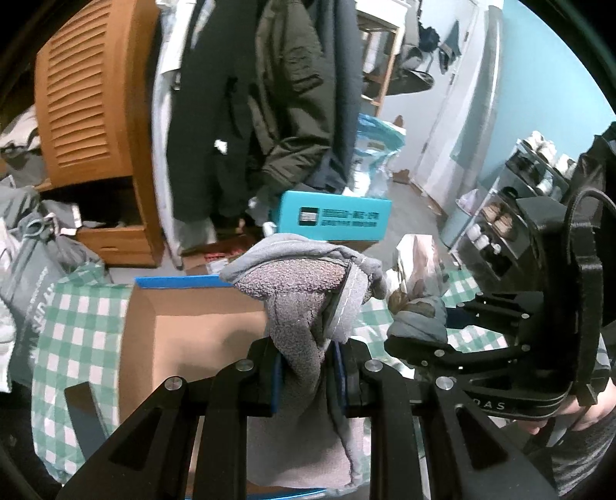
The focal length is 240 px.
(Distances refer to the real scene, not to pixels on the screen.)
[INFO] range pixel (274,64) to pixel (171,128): 0.295 metres
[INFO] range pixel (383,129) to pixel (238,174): 0.409 metres
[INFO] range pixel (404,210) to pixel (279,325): 1.692 metres
